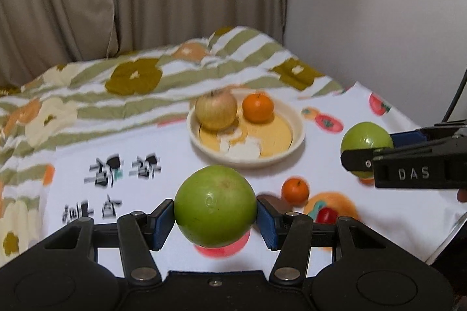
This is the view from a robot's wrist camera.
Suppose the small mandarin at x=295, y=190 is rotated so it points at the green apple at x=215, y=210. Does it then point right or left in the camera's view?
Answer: left
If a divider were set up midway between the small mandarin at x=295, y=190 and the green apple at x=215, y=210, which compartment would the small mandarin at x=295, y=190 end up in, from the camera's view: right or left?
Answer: right
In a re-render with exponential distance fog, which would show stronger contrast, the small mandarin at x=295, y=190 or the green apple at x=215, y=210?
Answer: the green apple
